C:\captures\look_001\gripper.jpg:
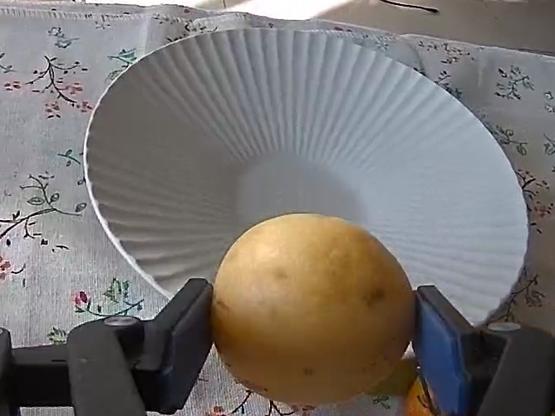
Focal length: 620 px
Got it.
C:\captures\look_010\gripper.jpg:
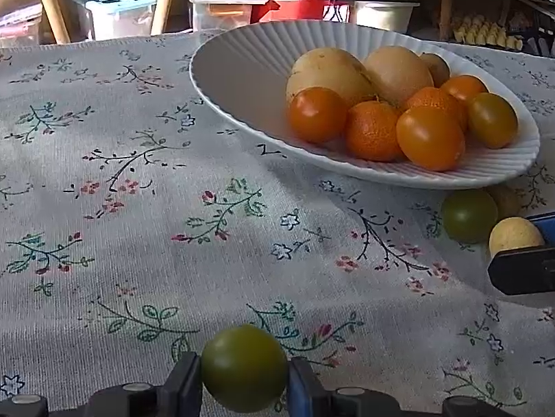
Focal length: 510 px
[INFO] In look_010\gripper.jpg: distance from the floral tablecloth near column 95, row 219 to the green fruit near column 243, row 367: 4 inches
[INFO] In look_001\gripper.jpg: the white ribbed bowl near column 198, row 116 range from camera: 10 inches
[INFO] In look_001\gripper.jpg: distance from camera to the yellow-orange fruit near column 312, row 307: 4 inches
